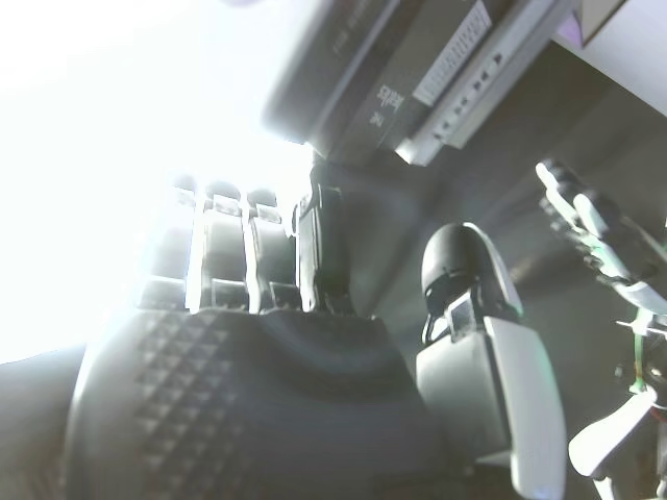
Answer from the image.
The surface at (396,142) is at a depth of 8.8 in.
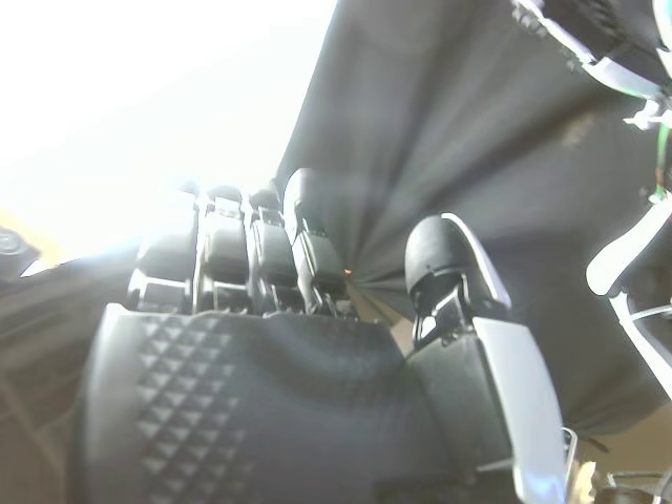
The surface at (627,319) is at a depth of 19.2 in.
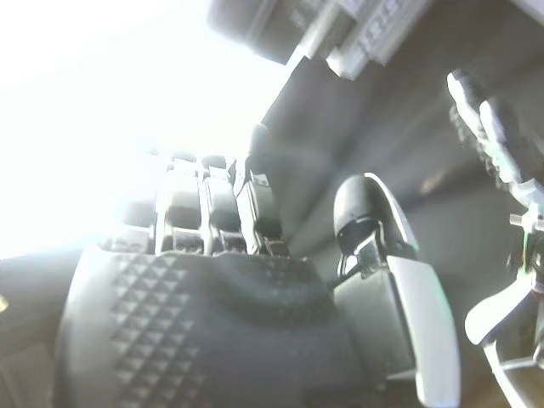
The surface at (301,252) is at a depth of 38.6 in.
